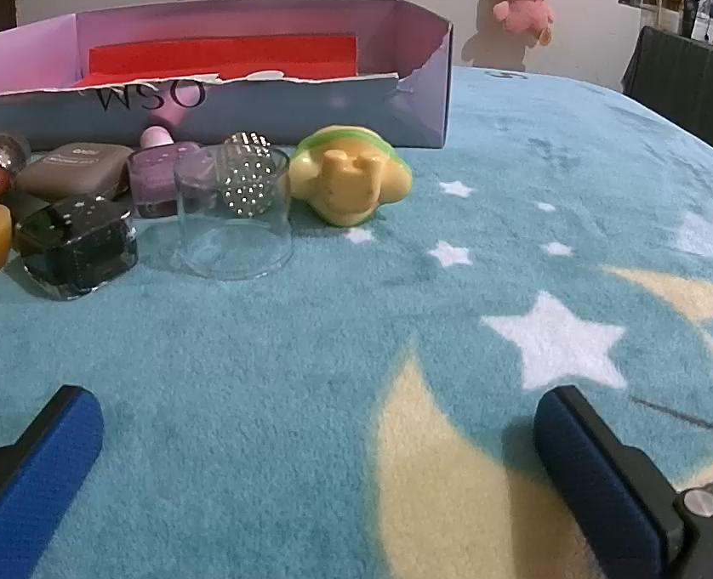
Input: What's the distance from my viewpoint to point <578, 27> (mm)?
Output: 1258 millimeters
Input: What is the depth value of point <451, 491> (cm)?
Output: 10.2 centimeters
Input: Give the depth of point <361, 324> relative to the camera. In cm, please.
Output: 14.7 centimeters
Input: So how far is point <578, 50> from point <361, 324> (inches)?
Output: 58.6 inches
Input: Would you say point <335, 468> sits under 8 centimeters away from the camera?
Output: No
